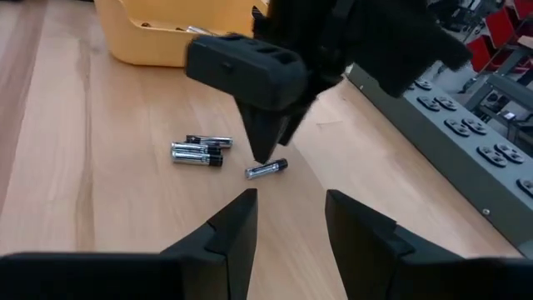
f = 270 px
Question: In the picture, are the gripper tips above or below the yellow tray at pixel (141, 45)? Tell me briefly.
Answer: In the picture, the gripper tips are below the yellow tray at pixel (141, 45).

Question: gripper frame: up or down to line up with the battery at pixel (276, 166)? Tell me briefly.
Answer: Move down.

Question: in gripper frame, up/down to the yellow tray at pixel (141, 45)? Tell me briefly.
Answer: 2.4 inches up.

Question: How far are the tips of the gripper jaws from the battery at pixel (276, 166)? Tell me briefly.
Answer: The gap is 5.5 inches.

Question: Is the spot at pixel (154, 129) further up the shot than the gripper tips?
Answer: Yes.

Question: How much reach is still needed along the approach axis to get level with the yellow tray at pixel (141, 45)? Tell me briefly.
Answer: Around 8.6 inches forward.

